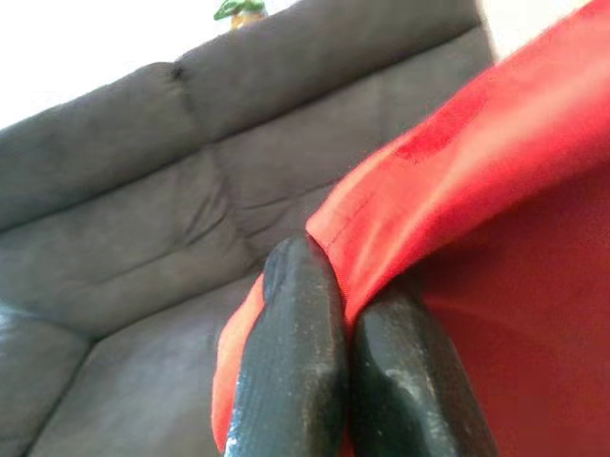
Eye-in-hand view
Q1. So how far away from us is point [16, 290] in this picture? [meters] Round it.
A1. 0.89 m.

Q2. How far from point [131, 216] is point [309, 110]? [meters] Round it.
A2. 0.47 m.

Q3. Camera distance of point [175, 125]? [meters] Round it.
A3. 0.86 m.

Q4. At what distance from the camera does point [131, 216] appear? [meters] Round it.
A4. 0.89 m.

